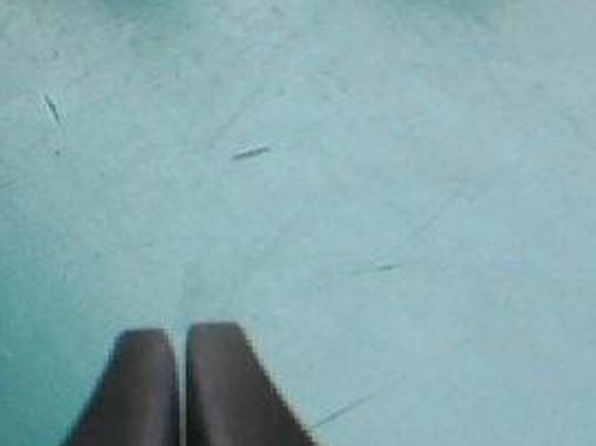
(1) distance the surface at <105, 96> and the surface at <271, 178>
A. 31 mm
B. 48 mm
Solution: B.
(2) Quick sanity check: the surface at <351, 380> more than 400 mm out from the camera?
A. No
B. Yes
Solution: A.
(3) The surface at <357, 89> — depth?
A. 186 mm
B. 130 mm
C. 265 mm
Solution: C.
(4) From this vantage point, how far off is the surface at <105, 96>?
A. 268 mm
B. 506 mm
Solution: A.
